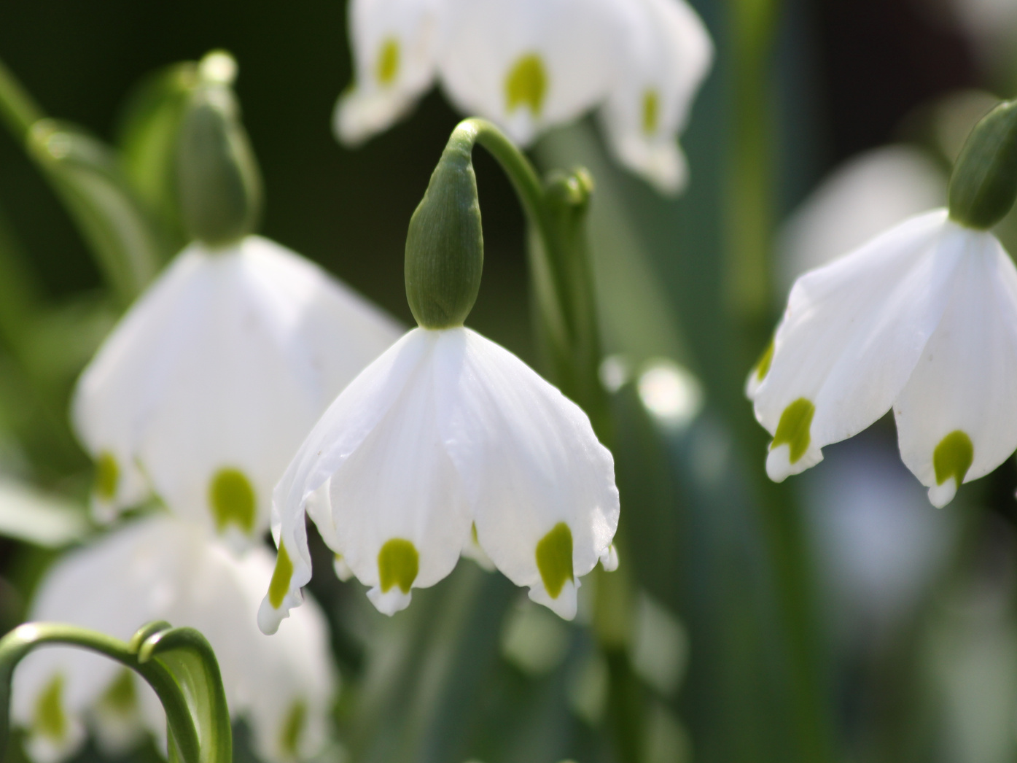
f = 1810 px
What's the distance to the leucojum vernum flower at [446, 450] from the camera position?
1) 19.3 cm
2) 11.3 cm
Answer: 2
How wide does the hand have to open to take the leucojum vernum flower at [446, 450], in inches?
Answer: 0.8 in
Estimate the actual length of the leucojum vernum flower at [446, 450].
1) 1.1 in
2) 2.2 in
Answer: 1
